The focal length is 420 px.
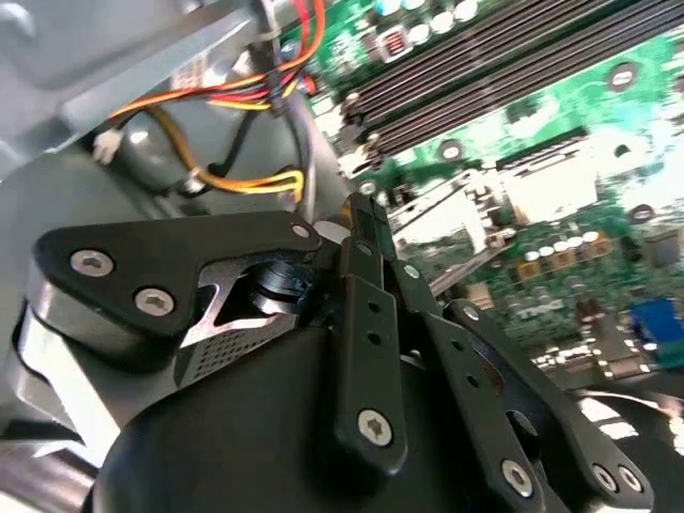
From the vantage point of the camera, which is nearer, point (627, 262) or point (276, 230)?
point (276, 230)

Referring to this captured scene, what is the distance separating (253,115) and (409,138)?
0.249 ft

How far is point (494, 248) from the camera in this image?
0.224m

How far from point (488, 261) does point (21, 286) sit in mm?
215

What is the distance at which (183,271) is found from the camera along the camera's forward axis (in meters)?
0.081

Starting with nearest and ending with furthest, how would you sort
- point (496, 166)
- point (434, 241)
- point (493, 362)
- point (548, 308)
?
point (493, 362) < point (496, 166) < point (434, 241) < point (548, 308)

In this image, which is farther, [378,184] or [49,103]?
[378,184]

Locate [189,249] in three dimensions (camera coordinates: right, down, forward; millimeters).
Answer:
(-31, -1, 87)

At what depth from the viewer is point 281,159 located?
22.0 centimetres

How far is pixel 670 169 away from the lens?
0.644ft

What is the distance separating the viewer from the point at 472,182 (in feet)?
0.670

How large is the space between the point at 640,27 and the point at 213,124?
18.5 centimetres

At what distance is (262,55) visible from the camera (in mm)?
144

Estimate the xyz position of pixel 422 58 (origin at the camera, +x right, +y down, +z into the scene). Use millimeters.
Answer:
(33, -79, 170)

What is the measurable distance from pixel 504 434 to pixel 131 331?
0.217 ft

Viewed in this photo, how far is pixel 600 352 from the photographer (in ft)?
0.803

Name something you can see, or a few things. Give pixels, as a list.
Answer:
- cpu (328, 229)

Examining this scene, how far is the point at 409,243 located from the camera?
230 millimetres
